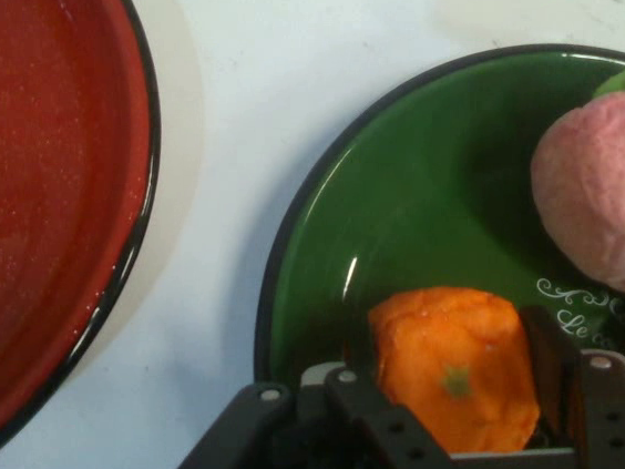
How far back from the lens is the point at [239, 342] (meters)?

0.23 meters

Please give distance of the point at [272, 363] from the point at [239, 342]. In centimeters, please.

3 centimeters

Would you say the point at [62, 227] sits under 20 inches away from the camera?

yes

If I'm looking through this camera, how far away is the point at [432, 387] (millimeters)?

168 millimeters

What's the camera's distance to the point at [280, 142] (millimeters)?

255 millimeters

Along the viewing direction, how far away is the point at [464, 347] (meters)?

0.17 meters

